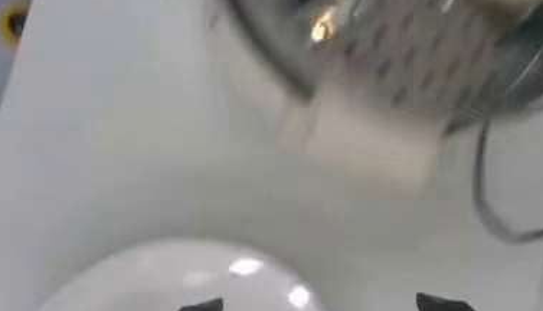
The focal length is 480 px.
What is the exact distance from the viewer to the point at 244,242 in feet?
1.51

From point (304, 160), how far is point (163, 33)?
18.0cm

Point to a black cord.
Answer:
[526, 236]

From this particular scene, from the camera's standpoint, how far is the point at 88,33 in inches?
17.94

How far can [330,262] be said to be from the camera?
476mm

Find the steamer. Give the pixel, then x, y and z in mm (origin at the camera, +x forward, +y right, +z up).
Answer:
(414, 25), at (345, 103, 93)

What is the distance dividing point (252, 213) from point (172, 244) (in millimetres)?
82

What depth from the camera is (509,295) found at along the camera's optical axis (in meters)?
0.51

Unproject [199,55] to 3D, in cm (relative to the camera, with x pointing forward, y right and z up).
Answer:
(47.0, -6.8, 9.4)

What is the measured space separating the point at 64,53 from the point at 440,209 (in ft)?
1.31

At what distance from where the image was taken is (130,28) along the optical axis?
462mm

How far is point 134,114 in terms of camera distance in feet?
1.49

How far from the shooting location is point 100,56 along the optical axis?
1.494 feet

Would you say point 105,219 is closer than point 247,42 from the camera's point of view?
No

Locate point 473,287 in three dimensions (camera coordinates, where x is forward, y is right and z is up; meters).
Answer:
(0.501, 0.222, -0.144)

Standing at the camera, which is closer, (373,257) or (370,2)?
(370,2)

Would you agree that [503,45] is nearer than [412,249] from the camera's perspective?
Yes

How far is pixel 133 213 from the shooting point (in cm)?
44.6

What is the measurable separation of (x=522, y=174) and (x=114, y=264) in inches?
17.28

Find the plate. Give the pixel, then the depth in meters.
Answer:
[199,284], 0.439 meters
